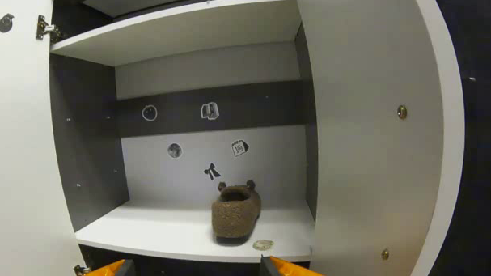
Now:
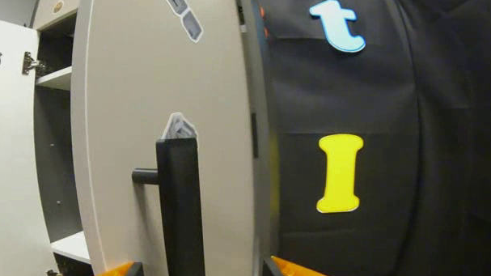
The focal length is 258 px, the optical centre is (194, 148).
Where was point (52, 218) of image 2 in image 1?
[74, 204]
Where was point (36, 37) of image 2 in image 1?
[50, 1]
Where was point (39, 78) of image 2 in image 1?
[54, 45]
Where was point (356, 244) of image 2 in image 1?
hidden
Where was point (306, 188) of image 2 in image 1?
hidden
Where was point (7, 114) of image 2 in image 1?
[21, 84]
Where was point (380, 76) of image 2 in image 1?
hidden
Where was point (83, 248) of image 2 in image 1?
[113, 236]
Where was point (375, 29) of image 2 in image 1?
hidden
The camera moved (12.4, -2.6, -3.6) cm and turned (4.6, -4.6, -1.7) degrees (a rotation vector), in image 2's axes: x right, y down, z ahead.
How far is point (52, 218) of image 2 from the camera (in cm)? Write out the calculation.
Match in image 1: (74, 204)
Lens distortion: too large to triangulate
Estimated depth: about 54.6 cm
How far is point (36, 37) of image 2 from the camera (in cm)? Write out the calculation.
Match in image 1: (50, 1)
Lens distortion: too large to triangulate
Estimated depth: about 49.8 cm
